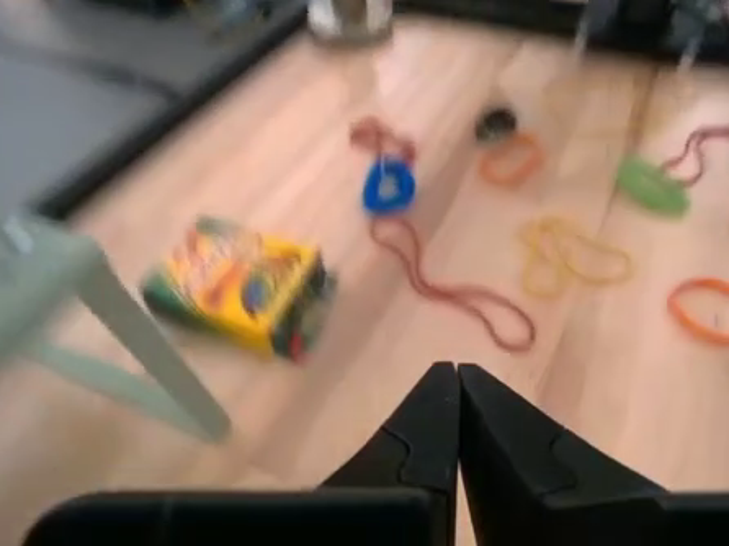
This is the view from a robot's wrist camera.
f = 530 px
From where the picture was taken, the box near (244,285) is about 33.5 centimeters away.
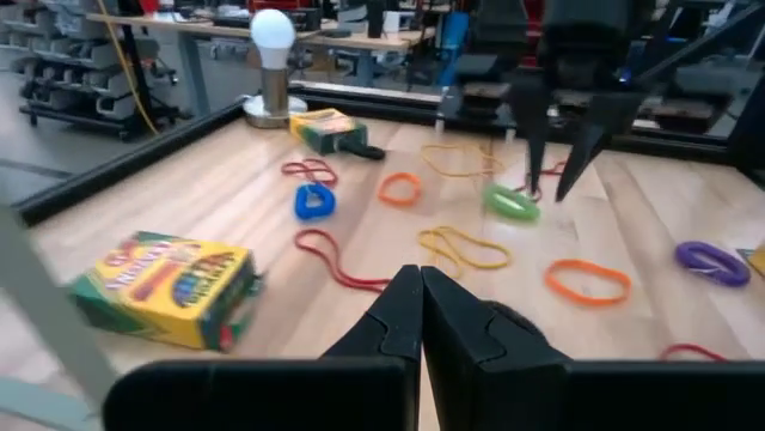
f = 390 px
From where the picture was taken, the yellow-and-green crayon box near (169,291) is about 24.7 centimeters away.
